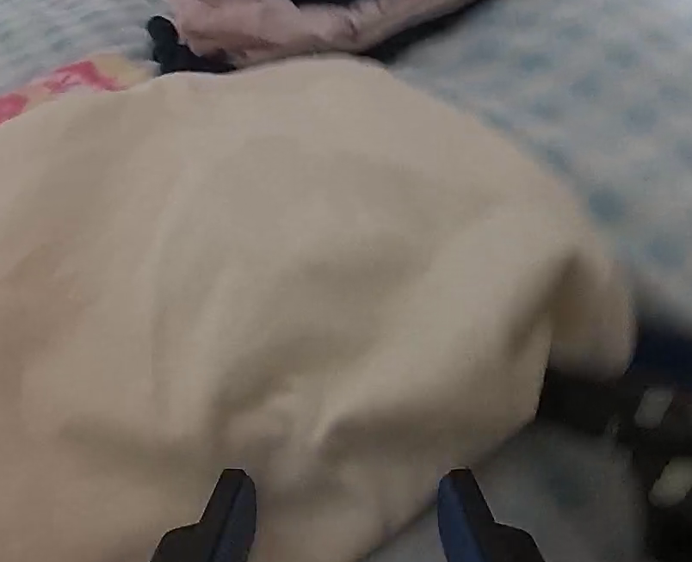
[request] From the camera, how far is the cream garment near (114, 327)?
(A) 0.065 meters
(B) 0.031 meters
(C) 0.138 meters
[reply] C
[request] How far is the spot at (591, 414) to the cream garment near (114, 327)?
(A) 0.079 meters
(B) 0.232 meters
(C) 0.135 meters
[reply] C
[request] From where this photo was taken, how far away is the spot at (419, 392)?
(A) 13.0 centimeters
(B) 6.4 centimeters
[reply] A
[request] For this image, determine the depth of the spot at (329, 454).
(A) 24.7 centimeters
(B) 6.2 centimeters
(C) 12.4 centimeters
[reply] C
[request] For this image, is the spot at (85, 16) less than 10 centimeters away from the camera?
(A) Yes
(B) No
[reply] B
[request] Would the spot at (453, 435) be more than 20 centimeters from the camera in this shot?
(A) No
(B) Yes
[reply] A
